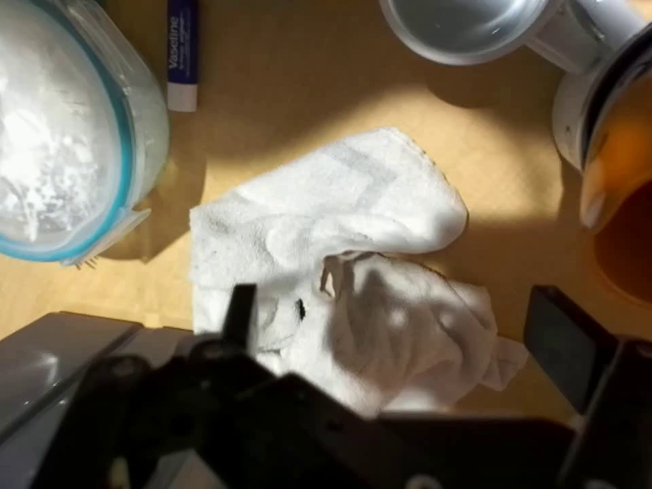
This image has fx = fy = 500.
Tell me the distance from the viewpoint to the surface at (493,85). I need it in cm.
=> 29.6 centimetres
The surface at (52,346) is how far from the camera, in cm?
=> 36.7 centimetres
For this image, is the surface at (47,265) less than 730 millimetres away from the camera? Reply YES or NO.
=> YES
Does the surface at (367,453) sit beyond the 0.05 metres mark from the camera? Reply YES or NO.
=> YES
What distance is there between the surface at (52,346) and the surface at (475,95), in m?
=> 0.345 metres
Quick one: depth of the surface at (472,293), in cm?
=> 32.9 centimetres
